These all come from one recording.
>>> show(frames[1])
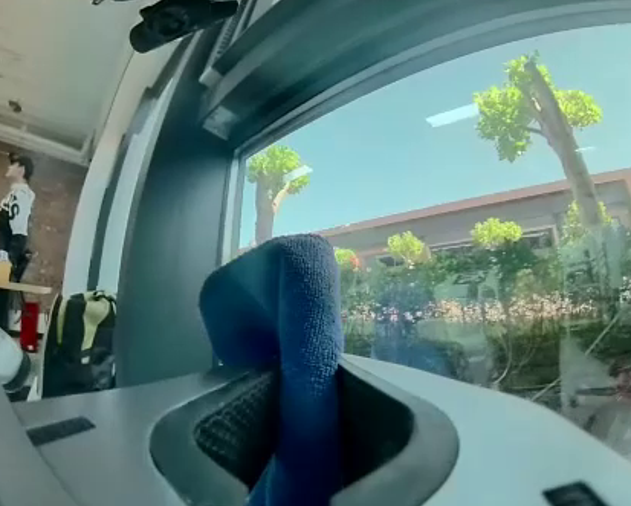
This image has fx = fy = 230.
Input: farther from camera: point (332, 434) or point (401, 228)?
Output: point (401, 228)
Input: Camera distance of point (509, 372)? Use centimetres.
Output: 15.8
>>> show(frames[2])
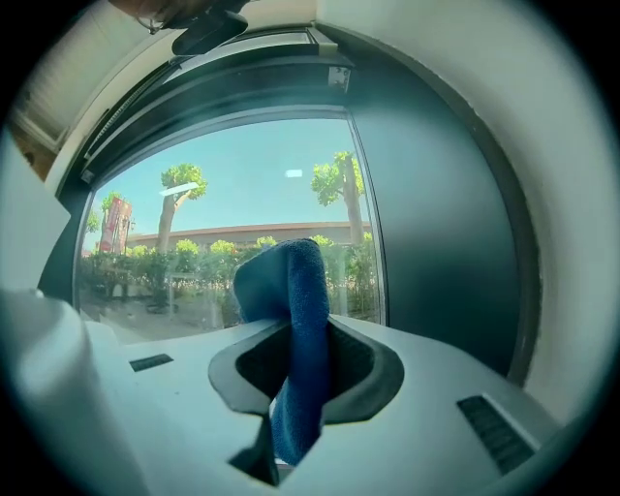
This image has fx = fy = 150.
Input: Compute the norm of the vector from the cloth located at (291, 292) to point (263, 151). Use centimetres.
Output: 26.8
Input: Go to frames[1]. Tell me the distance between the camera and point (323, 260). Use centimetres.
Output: 10.6
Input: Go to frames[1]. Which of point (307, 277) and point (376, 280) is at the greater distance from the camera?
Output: point (376, 280)
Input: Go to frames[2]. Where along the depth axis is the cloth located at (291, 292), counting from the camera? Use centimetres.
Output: 9.8
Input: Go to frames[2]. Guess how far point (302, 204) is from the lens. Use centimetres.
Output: 24.6
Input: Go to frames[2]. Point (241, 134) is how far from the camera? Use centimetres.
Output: 23.8
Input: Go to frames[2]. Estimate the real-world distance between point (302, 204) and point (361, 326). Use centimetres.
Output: 20.8
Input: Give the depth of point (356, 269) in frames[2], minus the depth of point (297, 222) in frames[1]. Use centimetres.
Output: -5.6
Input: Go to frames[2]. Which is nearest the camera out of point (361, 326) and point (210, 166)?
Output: point (361, 326)
